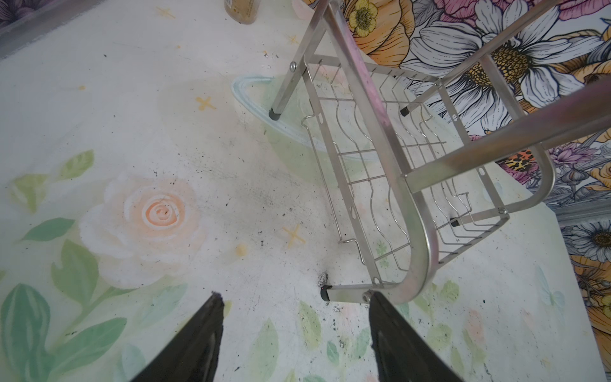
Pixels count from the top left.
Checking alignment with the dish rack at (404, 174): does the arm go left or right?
Right for the dish rack at (404, 174).
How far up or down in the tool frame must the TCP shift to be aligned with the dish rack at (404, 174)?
Move 3.4 cm up.
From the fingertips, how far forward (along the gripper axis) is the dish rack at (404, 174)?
The dish rack at (404, 174) is 5.9 cm ahead.
